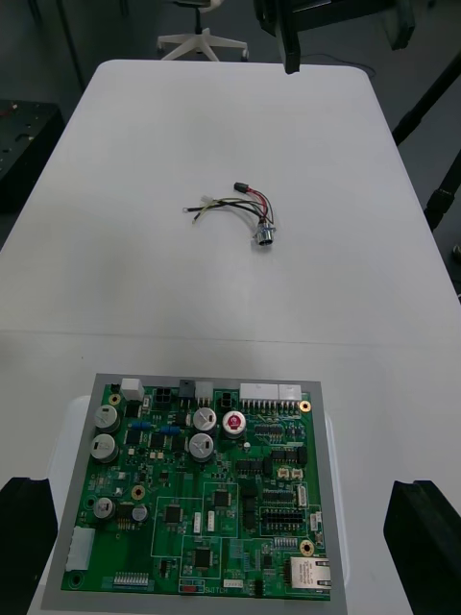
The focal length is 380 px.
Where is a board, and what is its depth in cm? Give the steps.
Position in the image: (256, 511)
Opposite edges: (83, 484), (319, 492)
Apparent span = sqrt((319 - 83)^2 + (492 - 484)^2) = 236 px
Actual span: about 17.2 cm
Distance from the camera = focal length * actual span / apparent span = 380 * 17.2 / 236 = 27.7 cm
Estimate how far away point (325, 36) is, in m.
3.022
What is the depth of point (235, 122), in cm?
84.3
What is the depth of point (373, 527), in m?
0.399
